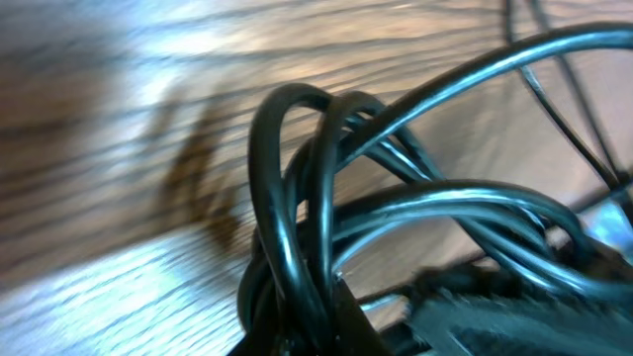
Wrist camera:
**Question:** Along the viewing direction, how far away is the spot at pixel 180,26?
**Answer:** Around 8.1 cm

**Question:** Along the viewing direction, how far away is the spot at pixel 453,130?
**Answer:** Around 17.8 cm

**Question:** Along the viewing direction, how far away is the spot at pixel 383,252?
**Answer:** Around 17.3 cm

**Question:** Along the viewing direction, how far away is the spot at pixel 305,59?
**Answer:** Around 10.7 cm

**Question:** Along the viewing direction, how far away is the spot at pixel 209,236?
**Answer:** Around 10.5 cm

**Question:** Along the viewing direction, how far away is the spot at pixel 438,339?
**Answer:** Around 11.6 cm

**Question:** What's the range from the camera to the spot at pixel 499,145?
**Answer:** Around 22.0 cm

